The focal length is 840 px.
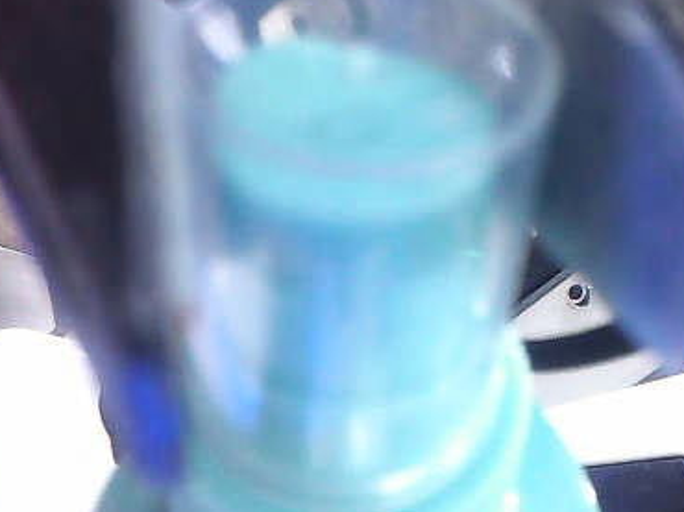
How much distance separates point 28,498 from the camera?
31.8 centimetres

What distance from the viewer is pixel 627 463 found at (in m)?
0.569

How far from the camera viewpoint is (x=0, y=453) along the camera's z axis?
32.2 cm

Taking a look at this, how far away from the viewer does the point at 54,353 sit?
1.206 ft

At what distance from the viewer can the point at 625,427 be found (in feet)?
2.038
